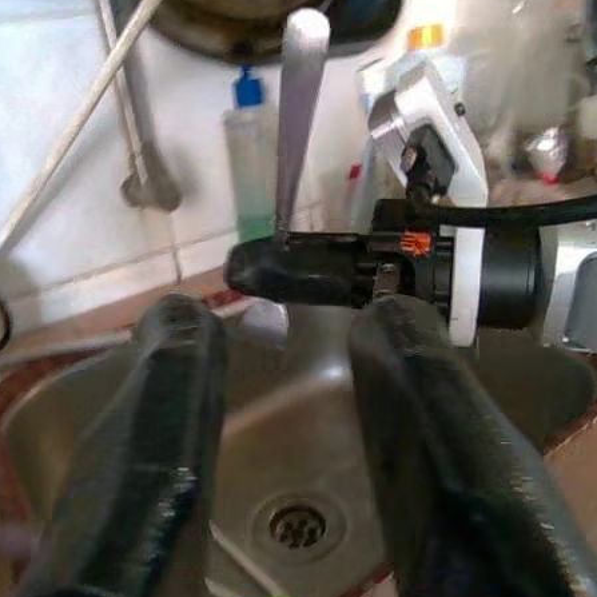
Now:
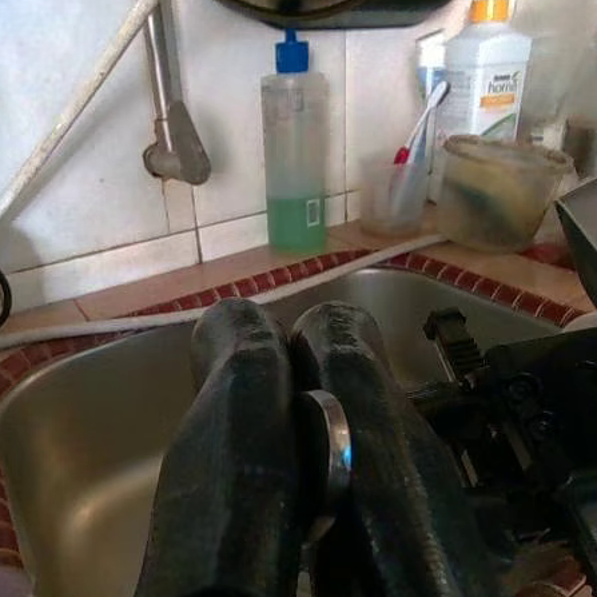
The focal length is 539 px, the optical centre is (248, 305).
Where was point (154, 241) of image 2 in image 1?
[137, 262]
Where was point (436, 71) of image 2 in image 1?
[377, 95]
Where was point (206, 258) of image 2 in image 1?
[185, 274]
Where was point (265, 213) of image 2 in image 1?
[236, 230]
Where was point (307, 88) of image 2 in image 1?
[263, 120]
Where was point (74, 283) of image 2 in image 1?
[67, 305]
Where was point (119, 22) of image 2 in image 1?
[92, 74]
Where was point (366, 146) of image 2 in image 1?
[324, 164]
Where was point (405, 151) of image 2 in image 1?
[357, 167]
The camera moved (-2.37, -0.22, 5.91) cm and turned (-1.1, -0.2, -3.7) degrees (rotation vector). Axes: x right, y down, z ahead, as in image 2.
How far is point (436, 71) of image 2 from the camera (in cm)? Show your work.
In image 1: (377, 95)
Lens distortion: small
Without the rotation = (377, 95) rotated by (1.1, 0.2, 3.7) degrees = (394, 92)
Shift in x = 394 - 436 = -42 px
Pixels from centre = 394 - 248 = 146 px
Depth = (focal length * move right - pixels from centre * move ahead) / shift = (539 * (-2.37) - 146 * 5.91) / (-42) = (-1277.43 - 862.86) / (-42) = -2140.29 / (-42) = 51.0 cm
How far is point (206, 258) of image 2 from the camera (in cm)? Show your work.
In image 1: (185, 274)
Lens distortion: small
Without the rotation = (185, 274) rotated by (1.1, 0.2, 3.7) degrees = (189, 260)
Shift in x = 189 - 206 = -17 px
Pixels from centre = 189 - 248 = -59 px
Depth = (focal length * move right - pixels from centre * move ahead) / shift = (539 * (-2.37) - (-59) * 5.91) / (-17) = (-1277.43 - (-348.69)) / (-17) = -928.74 / (-17) = 54.6 cm
